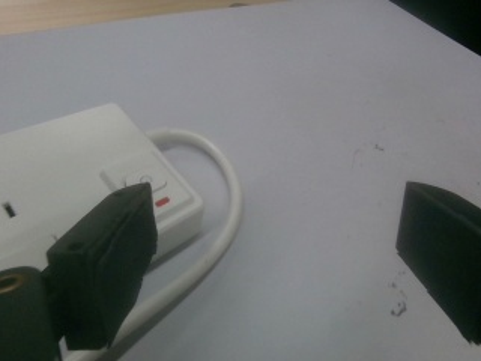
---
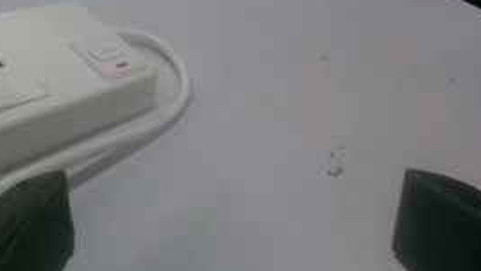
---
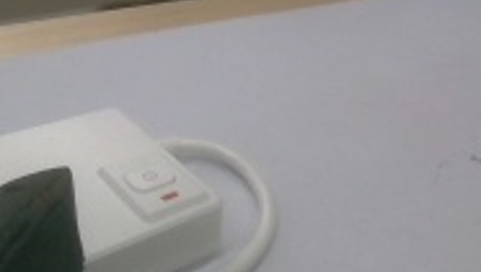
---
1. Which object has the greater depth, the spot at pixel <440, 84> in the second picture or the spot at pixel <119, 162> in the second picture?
The more distant is the spot at pixel <440, 84> in the second picture.
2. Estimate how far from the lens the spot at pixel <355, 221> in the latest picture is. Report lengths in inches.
Maybe 9.9 in.
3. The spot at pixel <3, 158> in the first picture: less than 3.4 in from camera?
no
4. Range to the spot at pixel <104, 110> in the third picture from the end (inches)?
Roughly 7.2 in.
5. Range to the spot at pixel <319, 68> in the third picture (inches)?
About 15.2 in from the camera.
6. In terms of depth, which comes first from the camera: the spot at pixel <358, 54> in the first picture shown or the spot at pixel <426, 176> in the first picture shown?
The spot at pixel <426, 176> in the first picture shown is closer to the camera.
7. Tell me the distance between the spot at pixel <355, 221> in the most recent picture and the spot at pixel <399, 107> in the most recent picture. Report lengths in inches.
4.9 in or so.
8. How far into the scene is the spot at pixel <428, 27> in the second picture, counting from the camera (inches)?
The depth is 17.6 in.
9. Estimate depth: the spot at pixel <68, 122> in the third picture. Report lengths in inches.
Around 10.0 in.
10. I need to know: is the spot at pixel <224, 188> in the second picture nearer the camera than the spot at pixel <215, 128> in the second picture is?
yes
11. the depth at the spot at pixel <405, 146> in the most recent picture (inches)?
Estimated at 12.3 in.
